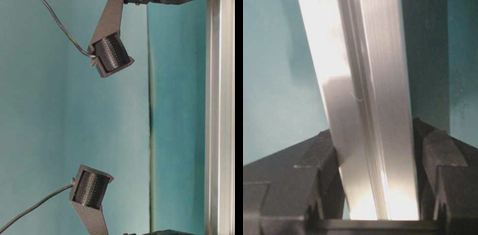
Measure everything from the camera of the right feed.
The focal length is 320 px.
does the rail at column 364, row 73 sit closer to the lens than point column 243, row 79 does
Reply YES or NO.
YES
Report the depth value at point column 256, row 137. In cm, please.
18.0 cm
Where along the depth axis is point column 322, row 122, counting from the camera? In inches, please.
6.8 in
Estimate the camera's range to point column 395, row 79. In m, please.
0.103 m
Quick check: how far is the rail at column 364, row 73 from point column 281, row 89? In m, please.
0.072 m
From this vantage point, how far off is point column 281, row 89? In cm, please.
16.5 cm
